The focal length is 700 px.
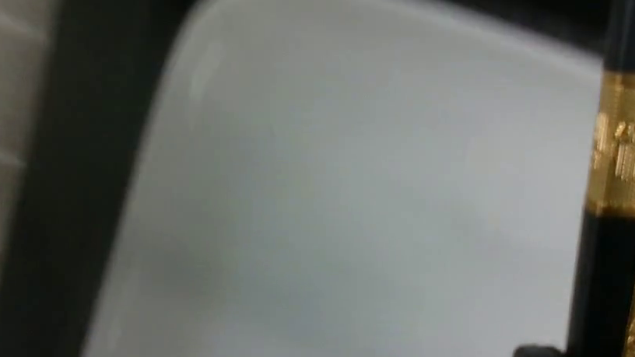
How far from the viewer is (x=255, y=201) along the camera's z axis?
224 millimetres

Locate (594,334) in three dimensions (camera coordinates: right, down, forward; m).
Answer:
(0.039, 0.022, 0.096)

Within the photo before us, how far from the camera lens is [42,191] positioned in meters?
0.213

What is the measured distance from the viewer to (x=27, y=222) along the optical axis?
0.704 ft

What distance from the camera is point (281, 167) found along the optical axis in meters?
0.221

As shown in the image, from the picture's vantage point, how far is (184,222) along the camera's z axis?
0.746ft

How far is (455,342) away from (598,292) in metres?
0.129

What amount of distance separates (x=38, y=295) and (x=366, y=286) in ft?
0.339

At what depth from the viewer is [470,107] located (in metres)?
0.208

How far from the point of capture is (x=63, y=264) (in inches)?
8.86

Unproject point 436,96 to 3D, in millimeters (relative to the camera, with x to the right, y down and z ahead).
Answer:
(35, -24, 209)

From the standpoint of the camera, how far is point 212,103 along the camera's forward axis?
0.218 meters

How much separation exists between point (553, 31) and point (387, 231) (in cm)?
7.6

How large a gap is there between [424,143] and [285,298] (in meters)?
0.067

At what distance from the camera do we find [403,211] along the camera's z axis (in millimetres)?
217

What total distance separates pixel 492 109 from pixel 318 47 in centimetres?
5.5

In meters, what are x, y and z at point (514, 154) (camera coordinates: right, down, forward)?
(0.058, -0.007, 0.208)

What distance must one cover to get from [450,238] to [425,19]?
66mm
